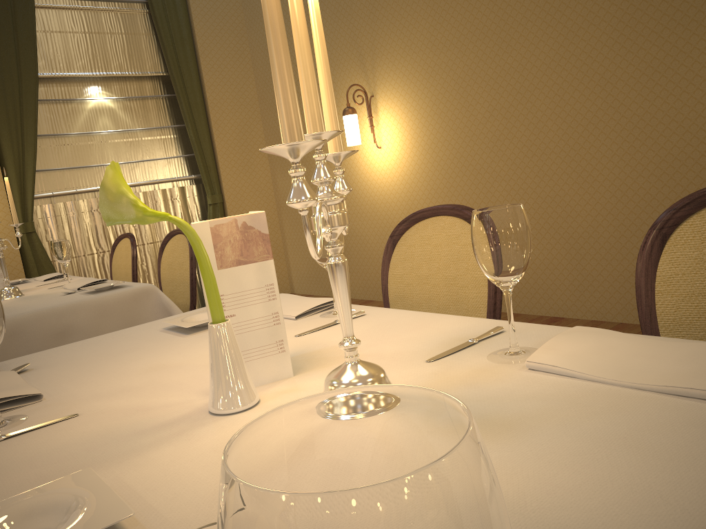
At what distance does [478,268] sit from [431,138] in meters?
3.05

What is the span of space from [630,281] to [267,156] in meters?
3.87

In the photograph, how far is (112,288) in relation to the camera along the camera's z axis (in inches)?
105

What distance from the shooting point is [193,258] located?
296 cm

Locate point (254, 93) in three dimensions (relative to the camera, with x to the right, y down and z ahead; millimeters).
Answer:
(-985, -1719, 6133)

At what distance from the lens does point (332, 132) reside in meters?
0.76

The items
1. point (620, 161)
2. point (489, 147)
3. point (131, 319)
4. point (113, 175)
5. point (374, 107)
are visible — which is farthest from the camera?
point (374, 107)

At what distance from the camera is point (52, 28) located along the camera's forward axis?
510 cm

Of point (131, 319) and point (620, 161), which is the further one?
point (620, 161)

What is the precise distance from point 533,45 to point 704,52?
0.98 m

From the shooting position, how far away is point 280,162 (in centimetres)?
607

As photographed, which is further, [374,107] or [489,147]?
[374,107]

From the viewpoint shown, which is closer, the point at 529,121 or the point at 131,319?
the point at 131,319

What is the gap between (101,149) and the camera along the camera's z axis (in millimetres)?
5450

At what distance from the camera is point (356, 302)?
5.38 meters

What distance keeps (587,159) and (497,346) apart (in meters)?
2.89

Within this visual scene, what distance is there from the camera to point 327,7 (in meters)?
5.05

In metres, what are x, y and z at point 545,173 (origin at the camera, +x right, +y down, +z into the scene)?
(1.19, -0.56, 3.78)

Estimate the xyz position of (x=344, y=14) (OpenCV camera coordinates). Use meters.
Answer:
(-0.07, -2.01, 4.90)

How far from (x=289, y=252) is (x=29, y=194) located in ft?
7.95

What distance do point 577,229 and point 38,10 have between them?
457 cm

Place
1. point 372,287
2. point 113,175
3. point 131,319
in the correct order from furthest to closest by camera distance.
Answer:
point 372,287 > point 131,319 > point 113,175

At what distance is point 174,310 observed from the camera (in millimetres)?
2646
